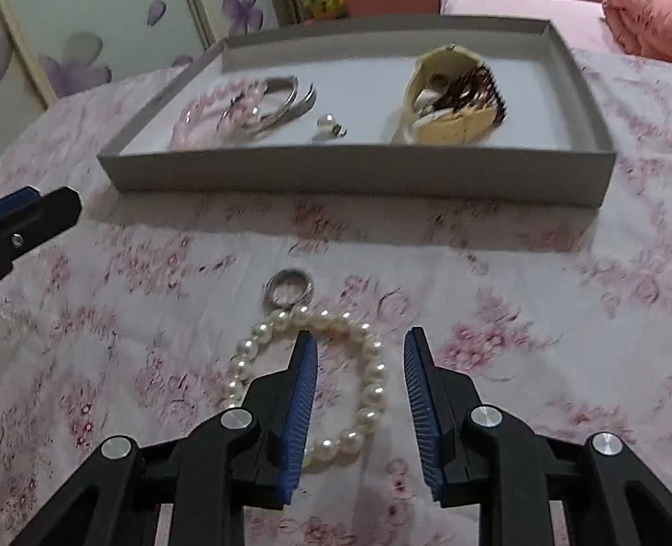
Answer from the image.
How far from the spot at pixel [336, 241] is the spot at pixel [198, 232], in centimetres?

8.4 cm.

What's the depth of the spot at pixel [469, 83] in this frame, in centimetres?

22.2 cm.

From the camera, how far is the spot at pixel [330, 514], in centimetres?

12.0 cm.

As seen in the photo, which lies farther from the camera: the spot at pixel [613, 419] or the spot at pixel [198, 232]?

The spot at pixel [198, 232].

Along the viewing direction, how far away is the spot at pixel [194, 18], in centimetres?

129.0 cm.

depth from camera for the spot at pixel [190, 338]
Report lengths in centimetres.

17.8 cm.

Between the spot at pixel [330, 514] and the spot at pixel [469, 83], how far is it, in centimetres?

24.0 cm.

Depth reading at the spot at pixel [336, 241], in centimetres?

19.5 cm.

